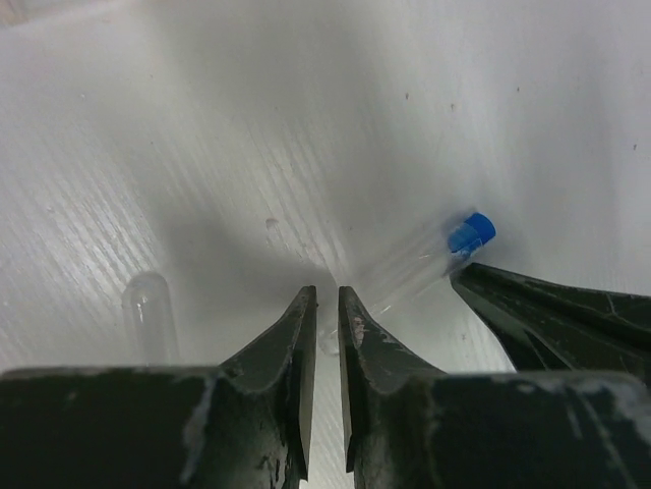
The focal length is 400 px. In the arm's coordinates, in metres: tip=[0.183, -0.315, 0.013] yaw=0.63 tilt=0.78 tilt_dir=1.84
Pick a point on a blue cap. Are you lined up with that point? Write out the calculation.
Blue cap: at (475, 231)
Where the gripper would land if it went straight down: (322, 291)
Error right in the picture ≈ 0.064 m
Error up in the picture ≈ 0.021 m
Picture right, in the arm's axes = (cos(yaw), sin(yaw)) = (cos(0.63), sin(0.63)) = (0.808, 0.589)
Picture up, in the arm's axes = (-sin(yaw), cos(yaw)) = (-0.589, 0.808)
Move = error right × picture right + error up × picture up = 0.064 × (0.808, 0.589) + 0.021 × (-0.589, 0.808) = (0.039, 0.055) m
Target = tip + move = (0.183, -0.315) + (0.039, 0.055) = (0.222, -0.260) m
Distance to move = √(0.039² + 0.055²) = 0.067 m
Lined up (within 0.02 m)? 0.067 ≥ 0.02, so no
